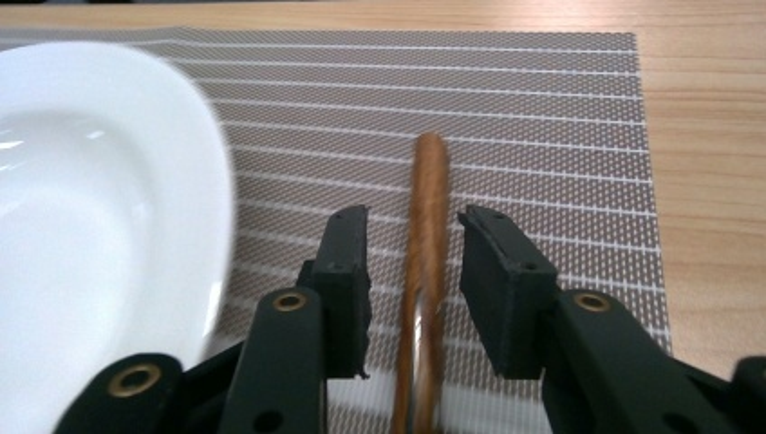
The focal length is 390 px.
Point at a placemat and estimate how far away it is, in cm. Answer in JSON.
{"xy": [326, 98], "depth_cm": 17.5}
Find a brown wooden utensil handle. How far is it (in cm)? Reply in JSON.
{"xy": [418, 362], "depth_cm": 11.0}
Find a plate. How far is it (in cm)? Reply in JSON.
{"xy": [118, 185], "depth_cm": 15.3}
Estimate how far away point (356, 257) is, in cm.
7.8
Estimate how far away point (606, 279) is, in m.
0.120
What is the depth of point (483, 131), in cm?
15.4
